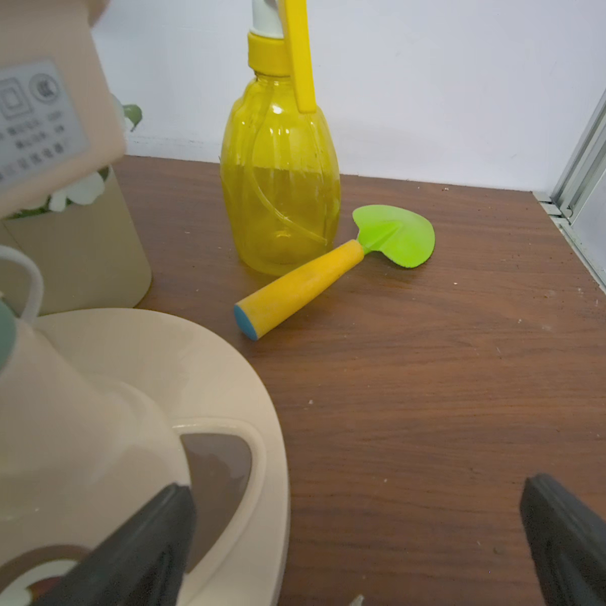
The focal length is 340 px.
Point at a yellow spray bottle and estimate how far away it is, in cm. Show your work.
Location: (278, 160)
Endpoints: (223, 144), (327, 128)
Size in the image = √((327 − 223)² + (144 − 128)²) = 105 px
True size ≈ 7.0 cm
Distance = focal length × true size / size in the image = 340 × 7.0 / 105 = 22.7 cm
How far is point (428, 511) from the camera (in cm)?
17.5
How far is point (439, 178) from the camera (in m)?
0.434
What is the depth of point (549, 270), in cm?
32.3
